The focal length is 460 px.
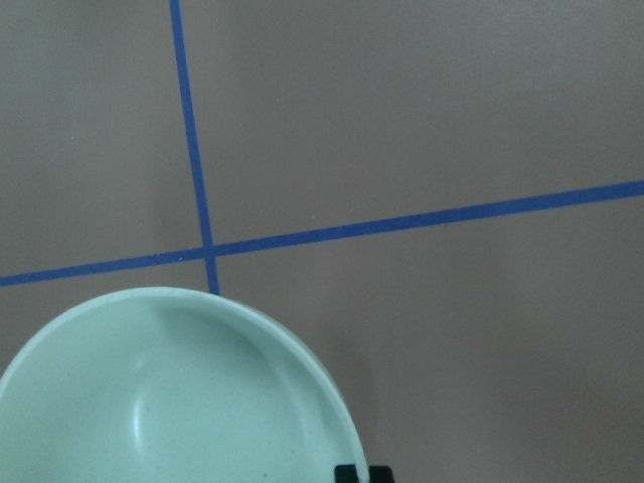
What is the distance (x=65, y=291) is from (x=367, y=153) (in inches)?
12.48

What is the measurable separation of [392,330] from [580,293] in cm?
13.1

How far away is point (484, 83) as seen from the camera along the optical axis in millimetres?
331

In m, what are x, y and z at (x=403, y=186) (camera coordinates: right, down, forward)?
(0.061, -0.040, 0.350)

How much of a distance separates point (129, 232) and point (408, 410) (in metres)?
0.286

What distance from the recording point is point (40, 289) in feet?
1.488

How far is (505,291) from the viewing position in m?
0.328

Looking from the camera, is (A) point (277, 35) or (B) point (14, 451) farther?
(A) point (277, 35)

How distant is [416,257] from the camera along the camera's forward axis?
347 millimetres

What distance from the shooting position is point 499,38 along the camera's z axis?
1.077 feet

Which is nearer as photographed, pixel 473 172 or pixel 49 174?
pixel 473 172

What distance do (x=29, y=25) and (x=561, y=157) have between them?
501mm

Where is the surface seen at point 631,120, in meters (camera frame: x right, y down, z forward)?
(0.203, -0.079, 0.304)

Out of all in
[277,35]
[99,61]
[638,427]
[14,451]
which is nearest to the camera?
[14,451]

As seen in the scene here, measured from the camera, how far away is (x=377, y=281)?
356 millimetres

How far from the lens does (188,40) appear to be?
1.324 feet

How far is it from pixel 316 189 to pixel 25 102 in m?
0.318

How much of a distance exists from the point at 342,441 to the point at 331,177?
0.738ft

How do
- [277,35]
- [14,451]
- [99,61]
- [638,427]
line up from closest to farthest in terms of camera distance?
1. [14,451]
2. [638,427]
3. [277,35]
4. [99,61]

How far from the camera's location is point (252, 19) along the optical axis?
0.386 m

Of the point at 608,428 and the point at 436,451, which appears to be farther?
the point at 436,451

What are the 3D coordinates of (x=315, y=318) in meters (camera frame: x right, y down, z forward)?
(-0.005, 0.063, 0.371)

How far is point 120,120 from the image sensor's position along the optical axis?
42.6 cm
